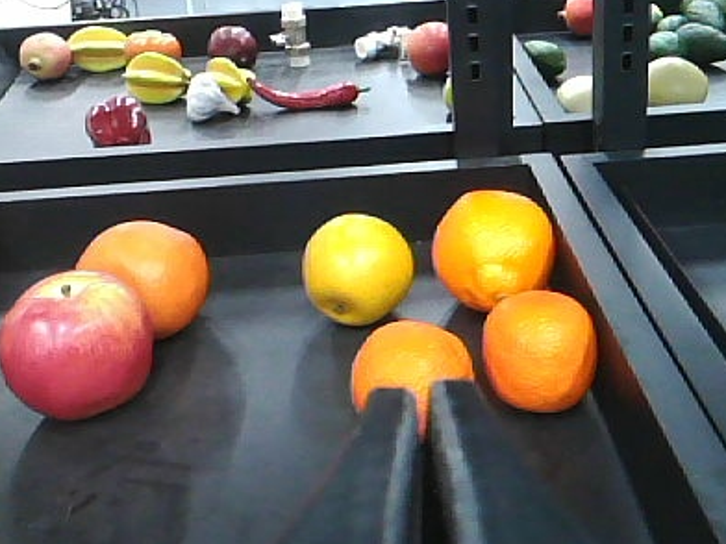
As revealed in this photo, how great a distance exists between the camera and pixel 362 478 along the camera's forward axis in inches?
3.62

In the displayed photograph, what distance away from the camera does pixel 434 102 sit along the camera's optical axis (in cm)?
122.7

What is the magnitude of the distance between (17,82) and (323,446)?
1142mm

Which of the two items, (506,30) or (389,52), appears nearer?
(506,30)

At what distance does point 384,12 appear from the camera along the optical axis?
1520mm

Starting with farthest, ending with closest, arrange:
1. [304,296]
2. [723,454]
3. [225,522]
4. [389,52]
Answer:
[389,52]
[304,296]
[225,522]
[723,454]

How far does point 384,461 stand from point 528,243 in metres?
0.58

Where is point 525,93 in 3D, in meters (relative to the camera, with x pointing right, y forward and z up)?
(0.181, 1.002, 0.199)

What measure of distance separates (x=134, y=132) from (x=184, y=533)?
2.177 ft

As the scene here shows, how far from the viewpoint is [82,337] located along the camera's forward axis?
0.58 meters

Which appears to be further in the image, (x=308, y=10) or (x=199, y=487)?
(x=308, y=10)

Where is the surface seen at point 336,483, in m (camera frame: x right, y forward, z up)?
(-0.003, 0.092, -0.021)

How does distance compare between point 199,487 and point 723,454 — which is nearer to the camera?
point 723,454

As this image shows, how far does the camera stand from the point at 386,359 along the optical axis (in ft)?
1.78

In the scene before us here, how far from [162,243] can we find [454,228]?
21.6 cm

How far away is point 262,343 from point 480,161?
26.8 cm

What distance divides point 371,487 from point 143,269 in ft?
1.97

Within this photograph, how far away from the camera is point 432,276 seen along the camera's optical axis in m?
0.77

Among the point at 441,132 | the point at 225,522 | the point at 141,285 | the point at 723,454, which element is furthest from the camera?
the point at 441,132

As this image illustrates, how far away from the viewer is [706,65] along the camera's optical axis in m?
1.27

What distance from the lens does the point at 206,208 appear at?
0.82m

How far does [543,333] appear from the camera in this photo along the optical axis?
0.55 meters

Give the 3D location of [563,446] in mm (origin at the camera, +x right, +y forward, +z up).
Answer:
(120, 549, -105)
